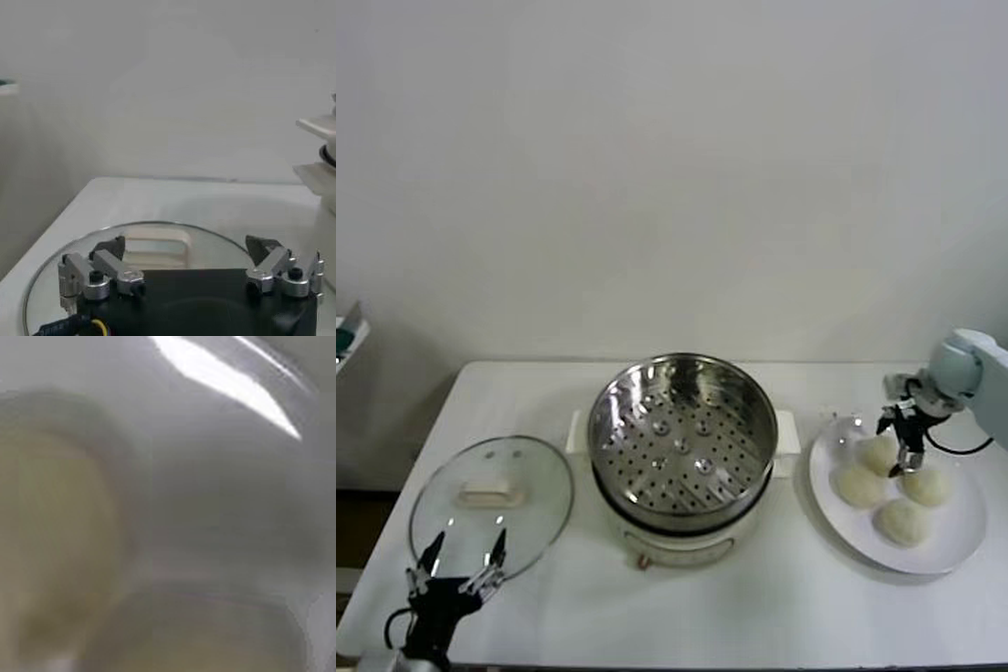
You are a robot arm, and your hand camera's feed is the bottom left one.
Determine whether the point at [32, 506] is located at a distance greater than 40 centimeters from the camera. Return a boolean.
False

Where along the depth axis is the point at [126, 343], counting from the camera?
The point at [126, 343] is at a depth of 23.8 centimeters.

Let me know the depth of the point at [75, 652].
Seen from the camera, the point at [75, 652] lies at a depth of 24.0 centimeters.

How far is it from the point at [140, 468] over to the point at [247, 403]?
The point at [140, 468] and the point at [247, 403] are 4.3 centimeters apart.

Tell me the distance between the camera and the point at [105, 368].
By my estimate, the point at [105, 368] is 24.0 centimeters from the camera.

